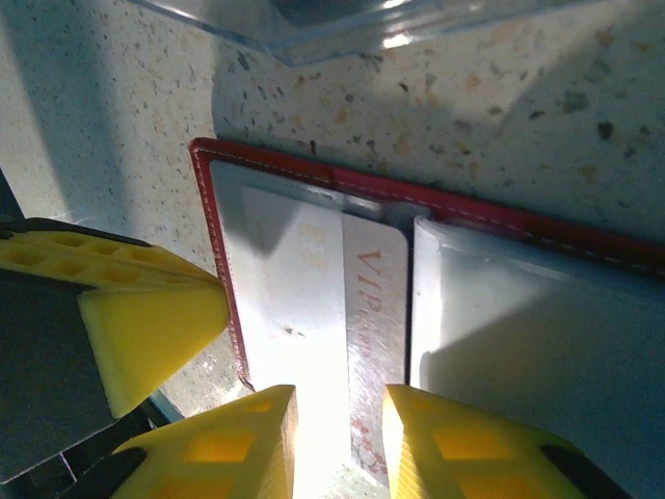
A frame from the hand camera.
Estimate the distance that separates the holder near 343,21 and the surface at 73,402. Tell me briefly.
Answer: Around 10.8 centimetres.
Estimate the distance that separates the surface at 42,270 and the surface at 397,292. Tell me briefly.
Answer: Around 8.7 centimetres.
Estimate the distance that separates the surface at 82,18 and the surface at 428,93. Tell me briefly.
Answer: Around 15.6 centimetres.
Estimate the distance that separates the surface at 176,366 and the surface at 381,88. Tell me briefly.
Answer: Around 9.0 centimetres.
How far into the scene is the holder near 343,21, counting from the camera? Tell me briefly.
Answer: Estimated at 7.7 centimetres.
